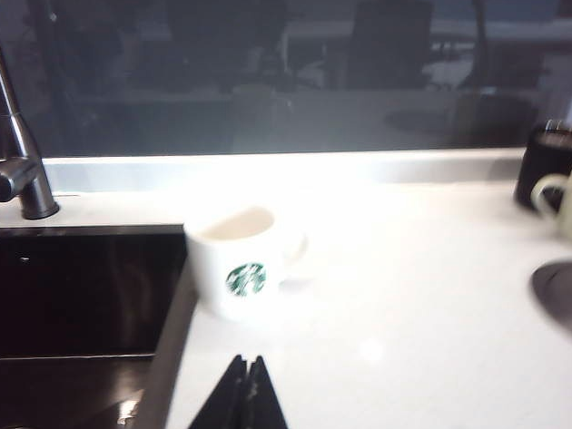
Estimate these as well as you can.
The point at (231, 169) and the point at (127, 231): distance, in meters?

0.181

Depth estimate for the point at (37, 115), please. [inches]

23.7

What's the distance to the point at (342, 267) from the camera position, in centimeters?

46.5

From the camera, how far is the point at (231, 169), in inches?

24.8

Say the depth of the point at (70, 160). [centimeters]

62.9

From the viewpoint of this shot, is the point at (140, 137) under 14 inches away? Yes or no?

no

